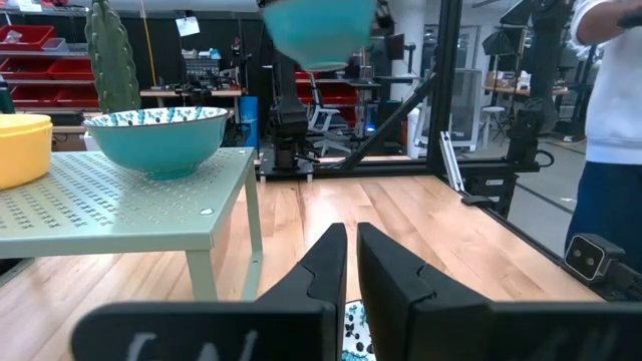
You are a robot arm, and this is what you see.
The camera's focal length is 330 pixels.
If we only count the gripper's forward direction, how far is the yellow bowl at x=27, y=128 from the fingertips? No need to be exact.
18 cm

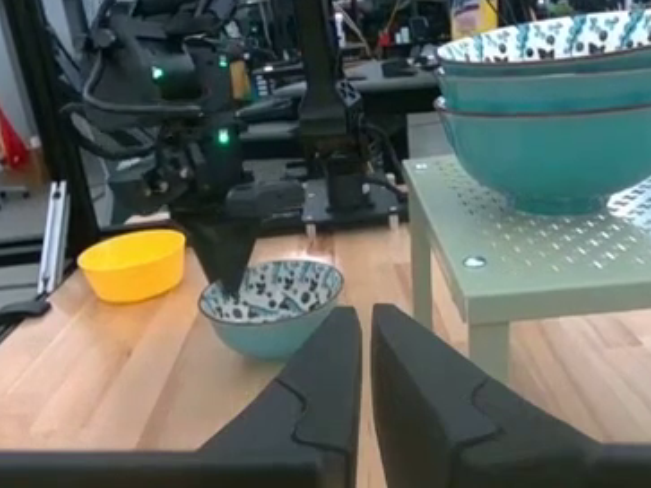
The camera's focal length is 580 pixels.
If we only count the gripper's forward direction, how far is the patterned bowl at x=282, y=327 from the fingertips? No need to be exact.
28 cm

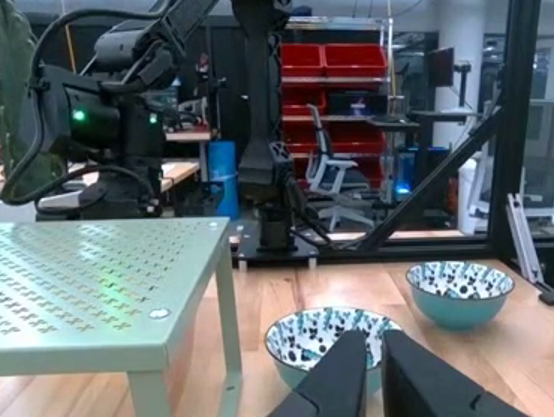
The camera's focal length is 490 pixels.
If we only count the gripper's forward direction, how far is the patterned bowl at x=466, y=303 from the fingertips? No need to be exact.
36 cm

